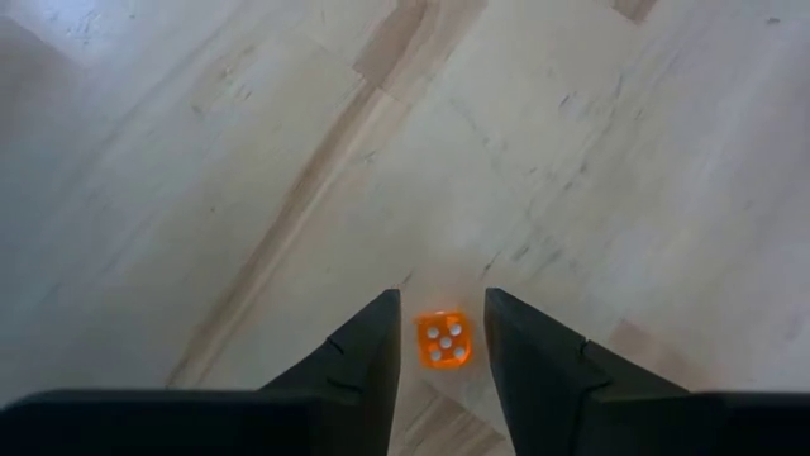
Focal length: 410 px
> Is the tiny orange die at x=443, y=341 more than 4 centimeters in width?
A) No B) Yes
A
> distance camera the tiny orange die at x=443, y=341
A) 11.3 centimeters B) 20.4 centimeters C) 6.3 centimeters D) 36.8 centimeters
A
